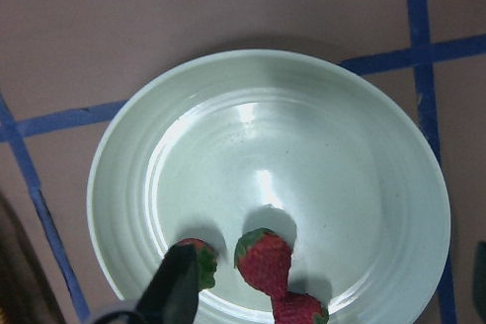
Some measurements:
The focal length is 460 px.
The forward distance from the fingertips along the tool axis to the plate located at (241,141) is 10.2 cm.
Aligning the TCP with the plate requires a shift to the left.
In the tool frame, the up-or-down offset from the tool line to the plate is 2.0 cm up.
